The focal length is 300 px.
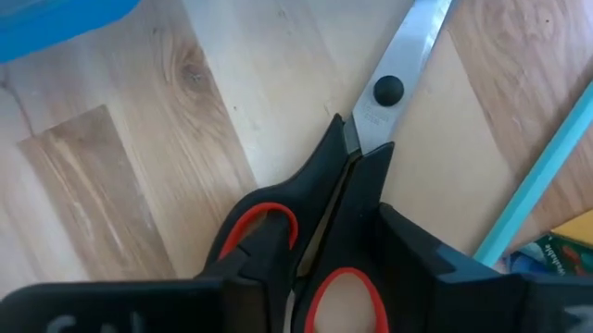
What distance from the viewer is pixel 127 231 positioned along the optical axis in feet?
0.39

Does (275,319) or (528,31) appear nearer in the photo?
(275,319)

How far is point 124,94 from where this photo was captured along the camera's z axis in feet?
0.39

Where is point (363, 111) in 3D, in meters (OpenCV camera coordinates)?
(0.023, -0.021, 0.107)

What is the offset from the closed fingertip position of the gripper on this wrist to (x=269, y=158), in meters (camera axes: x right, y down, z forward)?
(-0.022, -0.023, 0.007)

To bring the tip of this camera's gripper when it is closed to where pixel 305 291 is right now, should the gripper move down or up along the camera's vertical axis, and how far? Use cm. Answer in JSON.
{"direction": "down", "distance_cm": 2.4}

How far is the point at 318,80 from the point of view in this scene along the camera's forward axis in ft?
0.37

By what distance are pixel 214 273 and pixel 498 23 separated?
0.13 meters

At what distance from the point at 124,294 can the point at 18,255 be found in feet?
0.42

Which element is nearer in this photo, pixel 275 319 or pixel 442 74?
pixel 275 319

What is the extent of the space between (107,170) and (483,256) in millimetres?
147

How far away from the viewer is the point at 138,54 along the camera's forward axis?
117 millimetres

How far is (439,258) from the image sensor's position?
0.07 metres

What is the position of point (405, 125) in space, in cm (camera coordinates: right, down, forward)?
(4.0, -1.7, 11.3)

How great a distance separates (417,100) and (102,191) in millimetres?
128

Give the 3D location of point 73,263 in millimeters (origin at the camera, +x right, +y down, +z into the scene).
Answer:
(-92, 38, 121)

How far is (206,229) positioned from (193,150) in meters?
0.03

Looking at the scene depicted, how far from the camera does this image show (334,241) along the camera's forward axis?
104mm

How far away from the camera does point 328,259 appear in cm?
10.5

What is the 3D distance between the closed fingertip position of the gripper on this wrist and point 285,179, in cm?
2.3

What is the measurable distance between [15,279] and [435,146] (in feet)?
0.58

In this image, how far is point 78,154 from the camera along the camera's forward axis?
0.12m

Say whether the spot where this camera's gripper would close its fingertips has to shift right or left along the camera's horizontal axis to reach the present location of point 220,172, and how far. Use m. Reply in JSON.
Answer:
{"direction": "left", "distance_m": 0.041}

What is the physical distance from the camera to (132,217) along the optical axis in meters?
0.12

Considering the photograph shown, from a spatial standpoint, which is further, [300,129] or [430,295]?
[300,129]
